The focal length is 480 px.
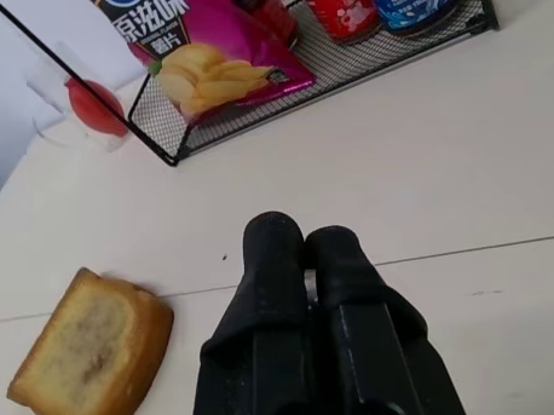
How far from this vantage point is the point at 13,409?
366 millimetres

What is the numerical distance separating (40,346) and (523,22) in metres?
0.410

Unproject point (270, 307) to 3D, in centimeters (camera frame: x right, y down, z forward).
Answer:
(-0.1, 1.4, 6.7)

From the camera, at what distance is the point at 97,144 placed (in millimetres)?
624

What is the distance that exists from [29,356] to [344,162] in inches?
11.20

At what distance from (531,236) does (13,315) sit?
0.468 m

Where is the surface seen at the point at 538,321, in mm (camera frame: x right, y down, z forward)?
(105, 46, 194)

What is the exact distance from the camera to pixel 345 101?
35.8cm

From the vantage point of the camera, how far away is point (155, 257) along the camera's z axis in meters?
0.381

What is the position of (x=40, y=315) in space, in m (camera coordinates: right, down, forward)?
(-0.224, 0.102, 0.436)

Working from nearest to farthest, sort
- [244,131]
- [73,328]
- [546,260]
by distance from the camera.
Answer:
[546,260] → [73,328] → [244,131]

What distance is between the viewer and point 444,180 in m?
0.264

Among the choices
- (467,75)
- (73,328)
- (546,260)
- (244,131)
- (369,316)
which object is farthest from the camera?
(244,131)

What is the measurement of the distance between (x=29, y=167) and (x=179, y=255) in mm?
501

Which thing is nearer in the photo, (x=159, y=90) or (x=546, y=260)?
(x=546, y=260)

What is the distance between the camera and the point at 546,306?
7.74 inches

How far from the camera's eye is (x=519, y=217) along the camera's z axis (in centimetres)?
22.7

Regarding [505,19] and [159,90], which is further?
[159,90]

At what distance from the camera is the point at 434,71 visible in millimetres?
320

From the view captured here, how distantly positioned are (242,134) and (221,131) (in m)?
0.028

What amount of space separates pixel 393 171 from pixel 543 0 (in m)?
0.144

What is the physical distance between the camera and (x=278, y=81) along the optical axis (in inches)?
15.55

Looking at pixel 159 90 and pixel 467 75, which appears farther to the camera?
pixel 159 90
